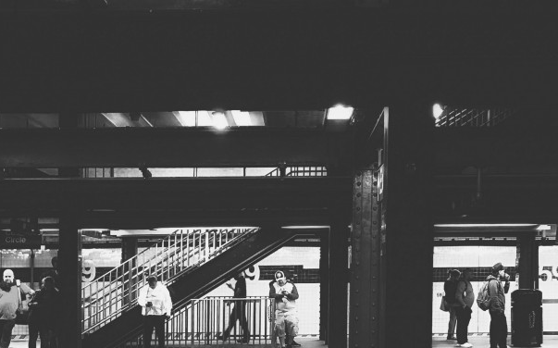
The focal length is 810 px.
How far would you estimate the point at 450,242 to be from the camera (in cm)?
2416

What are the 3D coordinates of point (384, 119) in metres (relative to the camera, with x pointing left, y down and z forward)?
(-1.00, -0.52, 7.95)

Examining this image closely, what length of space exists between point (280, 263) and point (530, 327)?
8201 millimetres

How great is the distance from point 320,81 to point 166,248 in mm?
13681

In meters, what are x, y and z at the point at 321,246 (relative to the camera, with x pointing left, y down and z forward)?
(-1.17, 2.04, 23.06)

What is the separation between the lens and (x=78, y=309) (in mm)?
16022

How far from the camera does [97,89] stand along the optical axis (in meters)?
6.60

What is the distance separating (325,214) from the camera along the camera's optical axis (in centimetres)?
1820

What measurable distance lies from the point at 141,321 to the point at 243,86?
1235 centimetres

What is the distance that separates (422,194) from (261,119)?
734 cm

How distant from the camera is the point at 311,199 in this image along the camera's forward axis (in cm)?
1603

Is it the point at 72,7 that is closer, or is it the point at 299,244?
the point at 72,7

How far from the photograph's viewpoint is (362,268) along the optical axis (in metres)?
12.1

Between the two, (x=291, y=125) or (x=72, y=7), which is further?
(x=291, y=125)

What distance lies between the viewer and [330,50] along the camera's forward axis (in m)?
6.78

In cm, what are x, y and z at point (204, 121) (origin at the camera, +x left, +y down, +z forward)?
(140, -98, 1508)

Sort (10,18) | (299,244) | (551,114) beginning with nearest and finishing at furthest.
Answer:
(10,18)
(551,114)
(299,244)

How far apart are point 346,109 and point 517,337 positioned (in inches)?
464

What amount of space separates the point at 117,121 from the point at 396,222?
29.0 feet

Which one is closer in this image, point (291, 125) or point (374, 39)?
point (374, 39)

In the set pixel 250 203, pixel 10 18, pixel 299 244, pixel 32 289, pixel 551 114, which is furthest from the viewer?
pixel 299 244

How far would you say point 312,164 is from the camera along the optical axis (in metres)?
12.7

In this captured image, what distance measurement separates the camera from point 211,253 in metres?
20.1
